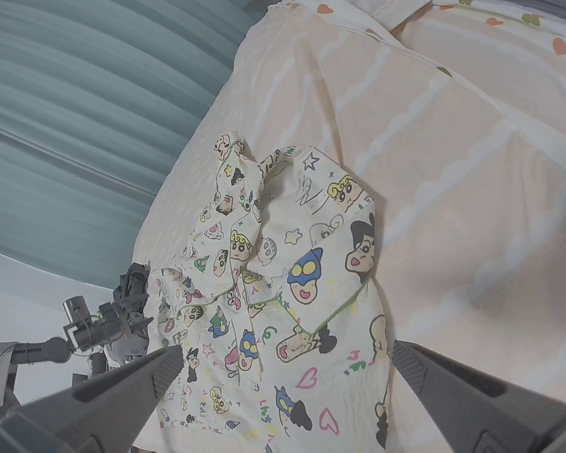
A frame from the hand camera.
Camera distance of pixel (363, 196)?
about 19.8cm
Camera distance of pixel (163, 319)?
about 50.6cm
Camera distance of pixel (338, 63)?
about 24.5cm
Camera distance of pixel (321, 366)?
about 15.9cm
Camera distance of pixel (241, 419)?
about 22.2cm
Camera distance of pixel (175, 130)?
about 146.7cm
